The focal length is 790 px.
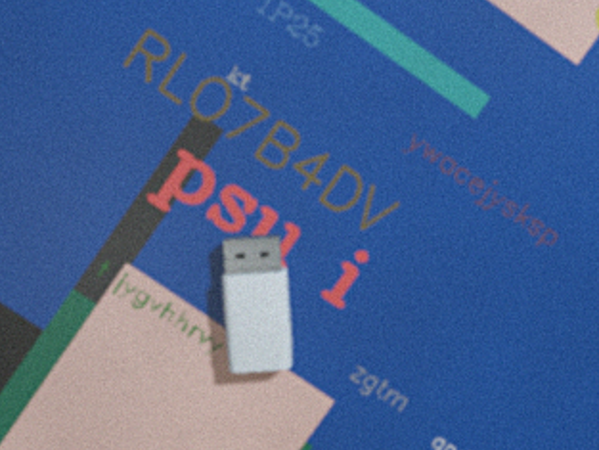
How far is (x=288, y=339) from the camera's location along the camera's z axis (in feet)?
0.679

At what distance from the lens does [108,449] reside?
223mm

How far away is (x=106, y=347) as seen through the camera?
21.7cm

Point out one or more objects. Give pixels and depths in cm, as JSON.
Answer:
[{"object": "plug", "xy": [257, 305], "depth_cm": 20.5}]

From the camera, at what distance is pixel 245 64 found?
0.201 m

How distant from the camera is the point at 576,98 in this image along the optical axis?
198mm

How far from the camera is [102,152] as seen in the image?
207 mm
